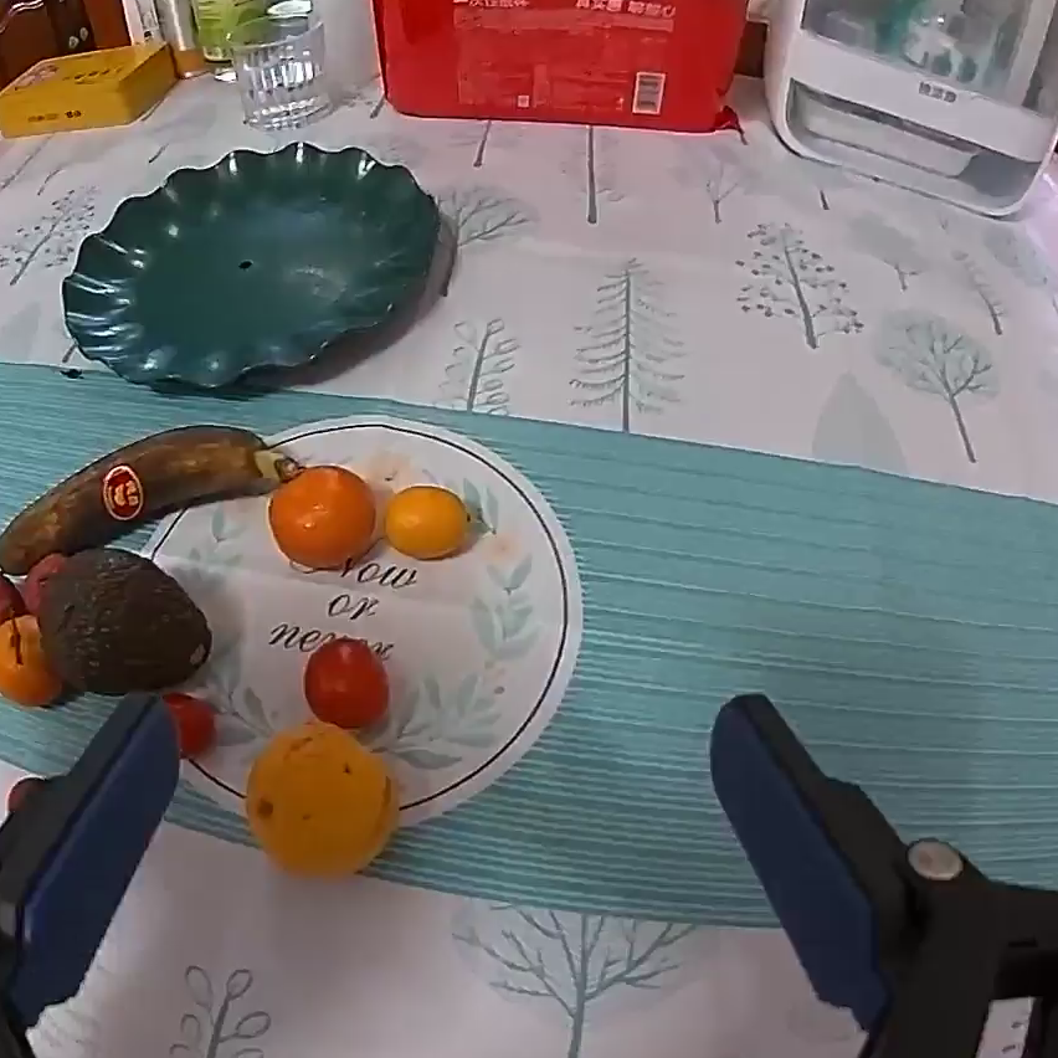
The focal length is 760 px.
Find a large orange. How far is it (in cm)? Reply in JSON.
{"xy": [321, 509], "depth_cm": 31.8}
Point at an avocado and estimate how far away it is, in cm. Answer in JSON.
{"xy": [121, 627], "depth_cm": 27.5}
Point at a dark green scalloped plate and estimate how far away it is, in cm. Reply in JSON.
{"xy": [245, 263], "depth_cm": 46.4}
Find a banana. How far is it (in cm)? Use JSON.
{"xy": [169, 471], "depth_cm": 33.8}
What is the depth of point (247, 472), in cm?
34.1
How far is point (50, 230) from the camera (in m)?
0.523
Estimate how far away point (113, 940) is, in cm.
24.3
